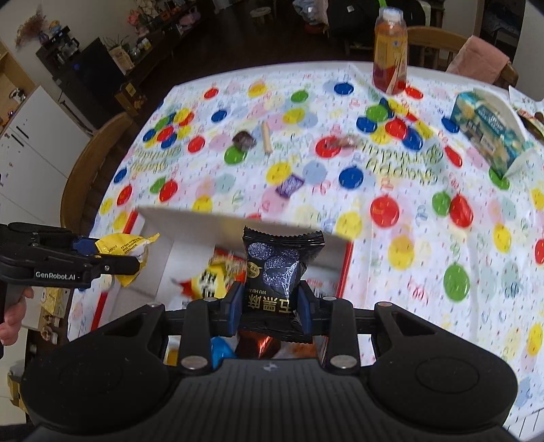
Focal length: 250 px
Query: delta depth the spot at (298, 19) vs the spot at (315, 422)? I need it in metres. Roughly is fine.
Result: 2.2 metres
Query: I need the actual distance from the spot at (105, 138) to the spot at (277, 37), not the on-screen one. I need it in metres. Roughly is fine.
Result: 2.2 metres
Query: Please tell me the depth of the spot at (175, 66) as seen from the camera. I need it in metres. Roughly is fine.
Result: 2.3 metres
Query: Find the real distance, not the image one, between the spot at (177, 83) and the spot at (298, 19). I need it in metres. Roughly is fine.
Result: 1.6 metres
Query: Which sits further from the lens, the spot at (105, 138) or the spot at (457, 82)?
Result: the spot at (105, 138)
